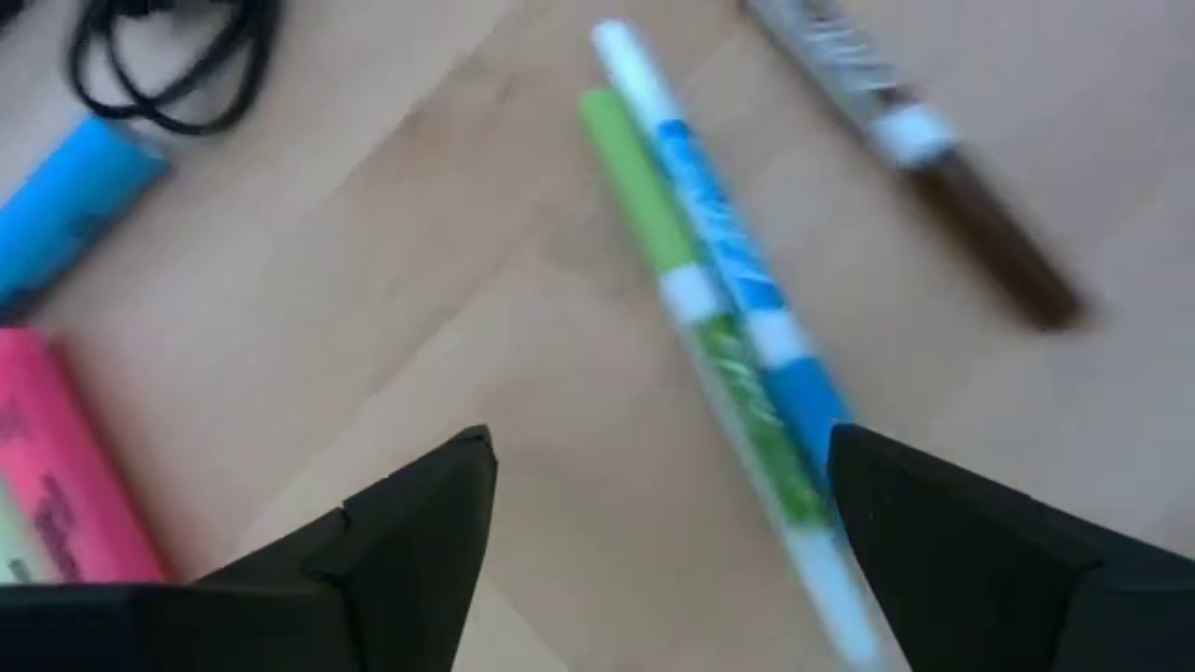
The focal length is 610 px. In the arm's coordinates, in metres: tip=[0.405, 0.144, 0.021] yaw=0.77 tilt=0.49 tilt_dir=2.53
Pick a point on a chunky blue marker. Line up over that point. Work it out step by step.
Chunky blue marker: at (75, 196)
Spot straight below the gripper: (660, 441)
Offset right in the picture ≈ -0.145 m
Offset up in the picture ≈ 0.060 m
Picture right, in the arm's axes = (cos(yaw), sin(yaw)) = (cos(0.77), sin(0.77)) = (0.718, 0.696)
Picture up, in the arm's axes = (-sin(yaw), cos(yaw)) = (-0.696, 0.718)
Move = offset right × picture right + offset up × picture up = -0.145 × (0.718, 0.696) + 0.060 × (-0.696, 0.718) = (-0.146, -0.058) m
Target = tip + move = (0.405, 0.144) + (-0.146, -0.058) = (0.259, 0.086) m
Length of the move = √((-0.146)² + (-0.058)²) = 0.157 m
Lined up to begin with (within 0.02 m)? 0.157 ≥ 0.02, so no
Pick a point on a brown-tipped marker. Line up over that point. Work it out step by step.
Brown-tipped marker: at (936, 152)
Spot straight below the gripper: (660, 441)
Offset right in the picture ≈ 0.062 m
Offset up in the picture ≈ 0.064 m
Picture right, in the arm's axes = (cos(yaw), sin(yaw)) = (cos(0.77), sin(0.77)) = (0.718, 0.696)
Picture up, in the arm's axes = (-sin(yaw), cos(yaw)) = (-0.696, 0.718)
Move = offset right × picture right + offset up × picture up = 0.062 × (0.718, 0.696) + 0.064 × (-0.696, 0.718) = (0.000, 0.089) m
Target = tip + move = (0.405, 0.144) + (0.000, 0.089) = (0.405, 0.233) m
Length of the move = √(0.000² + 0.089²) = 0.089 m
Lined up to begin with (within 0.02 m)? 0.089 ≥ 0.02, so no
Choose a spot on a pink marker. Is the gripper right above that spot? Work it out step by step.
Pink marker: at (68, 495)
Spot straight below the gripper: (660, 441)
Offset right in the picture ≈ -0.136 m
Offset up in the picture ≈ -0.013 m
Picture right, in the arm's axes = (cos(yaw), sin(yaw)) = (cos(0.77), sin(0.77)) = (0.718, 0.696)
Picture up, in the arm's axes = (-sin(yaw), cos(yaw)) = (-0.696, 0.718)
Move = offset right × picture right + offset up × picture up = -0.136 × (0.718, 0.696) + (-0.013) × (-0.696, 0.718) = (-0.089, -0.104) m
Target = tip + move = (0.405, 0.144) + (-0.089, -0.104) = (0.316, 0.040) m
Length of the move = √((-0.089)² + (-0.104)²) = 0.137 m
Lined up (within 0.02 m)? 0.137 ≥ 0.02, so no
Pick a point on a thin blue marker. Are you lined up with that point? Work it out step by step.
Thin blue marker: at (736, 280)
Spot straight below the gripper: (660, 441)
Offset right in the picture ≈ 0.017 m
Offset up in the picture ≈ 0.035 m
Picture right, in the arm's axes = (cos(yaw), sin(yaw)) = (cos(0.77), sin(0.77)) = (0.718, 0.696)
Picture up, in the arm's axes = (-sin(yaw), cos(yaw)) = (-0.696, 0.718)
Move = offset right × picture right + offset up × picture up = 0.017 × (0.718, 0.696) + 0.035 × (-0.696, 0.718) = (-0.012, 0.037) m
Target = tip + move = (0.405, 0.144) + (-0.012, 0.037) = (0.393, 0.181) m
Length of the move = √((-0.012)² + 0.037²) = 0.039 m
Lined up (within 0.02 m)? 0.039 ≥ 0.02, so no
